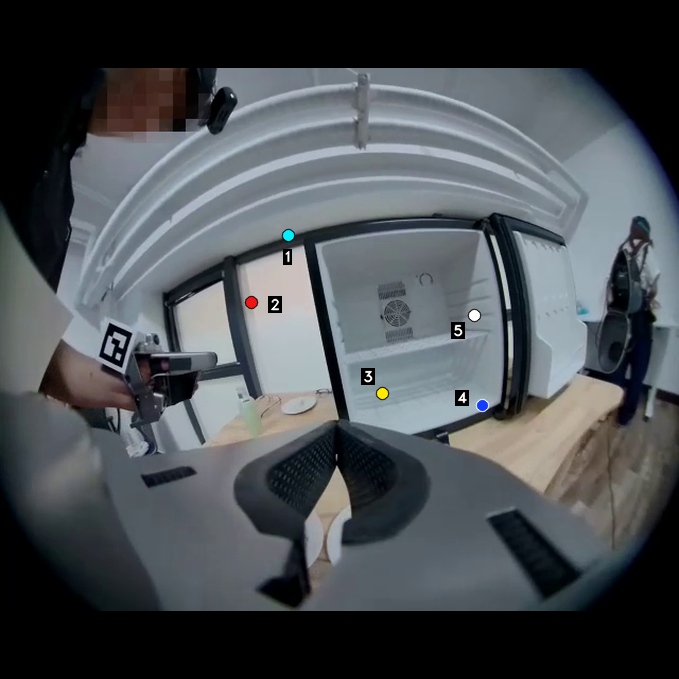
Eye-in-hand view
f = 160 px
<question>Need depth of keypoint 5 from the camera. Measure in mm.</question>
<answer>345</answer>
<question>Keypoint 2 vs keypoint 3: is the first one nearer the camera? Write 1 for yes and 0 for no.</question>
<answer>0</answer>
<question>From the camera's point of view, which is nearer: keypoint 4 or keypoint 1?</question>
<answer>keypoint 4</answer>
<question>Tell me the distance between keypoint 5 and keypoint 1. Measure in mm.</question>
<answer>1207</answer>
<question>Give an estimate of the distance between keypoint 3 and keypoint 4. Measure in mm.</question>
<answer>290</answer>
